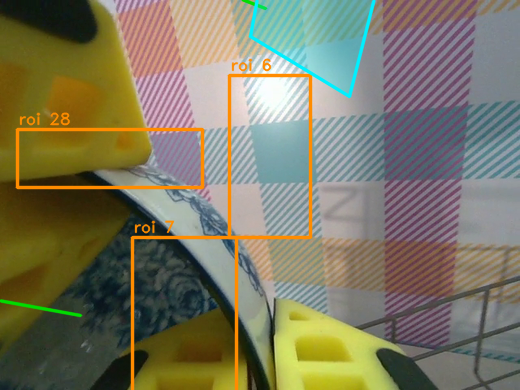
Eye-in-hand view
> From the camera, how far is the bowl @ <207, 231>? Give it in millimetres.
71
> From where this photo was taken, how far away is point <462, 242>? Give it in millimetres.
410
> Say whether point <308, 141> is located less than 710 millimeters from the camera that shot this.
yes
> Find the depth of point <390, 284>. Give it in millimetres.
466
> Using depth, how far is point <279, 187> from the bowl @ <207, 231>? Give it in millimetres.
401
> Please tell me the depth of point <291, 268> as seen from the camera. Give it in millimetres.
516
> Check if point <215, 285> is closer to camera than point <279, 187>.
yes
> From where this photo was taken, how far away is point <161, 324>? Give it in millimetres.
133
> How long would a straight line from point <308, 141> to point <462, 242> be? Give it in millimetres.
239
